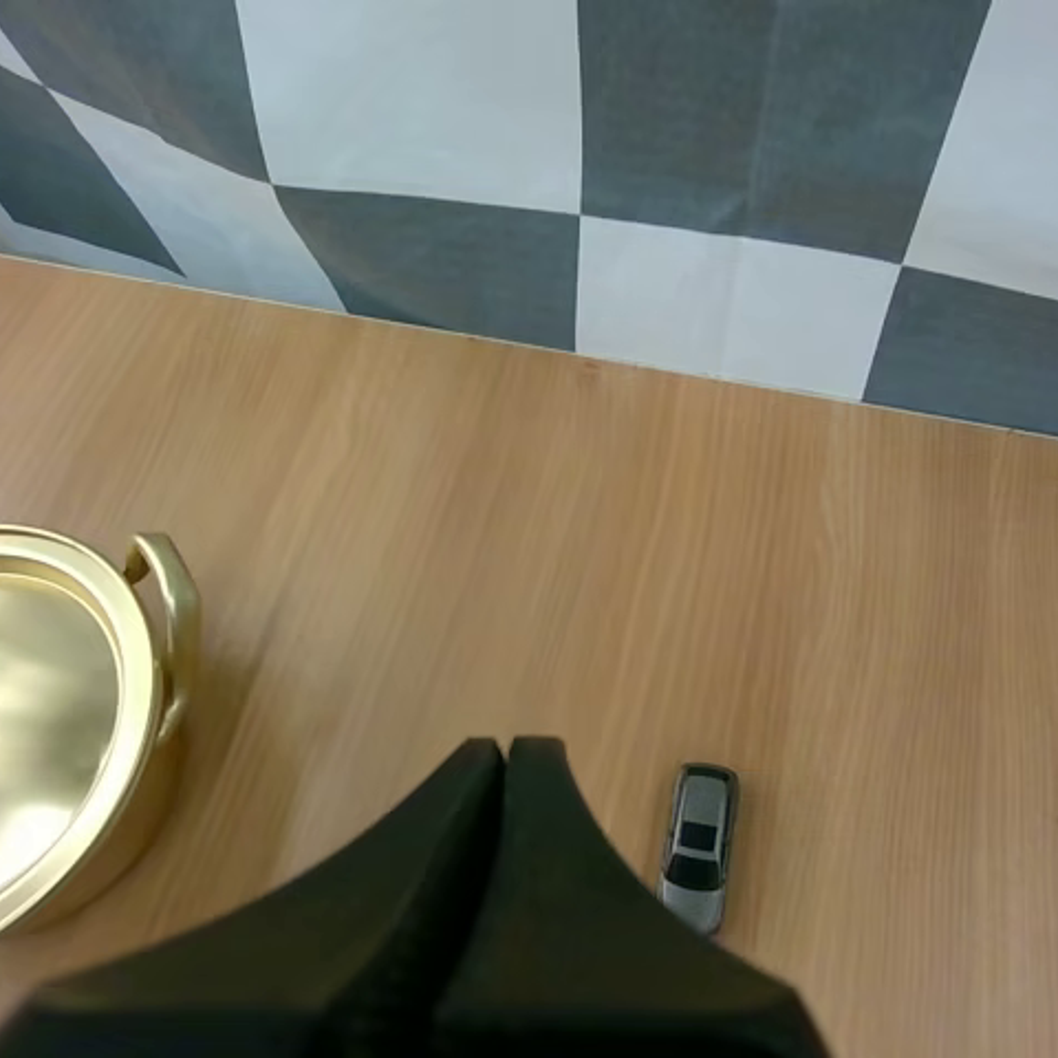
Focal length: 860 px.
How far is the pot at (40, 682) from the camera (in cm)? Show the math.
Actual size: about 15.3 cm
Edges: (48, 532), (48, 922)
Size in the image = 922 - 532 = 390 px
Depth = focal length * actual size / size in the image = 860 * 15.3 / 390 = 33.7 cm
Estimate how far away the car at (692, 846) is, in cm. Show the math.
Actual size: about 2.5 cm
Edges: (665, 843), (729, 852)
Size in the image = sqrt((729 - 665)^2 + (852 - 843)^2) = 65 px
Depth = focal length * actual size / size in the image = 860 * 2.5 / 65 = 33.1 cm
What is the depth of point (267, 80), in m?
0.395
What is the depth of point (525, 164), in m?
0.398
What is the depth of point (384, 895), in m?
0.071
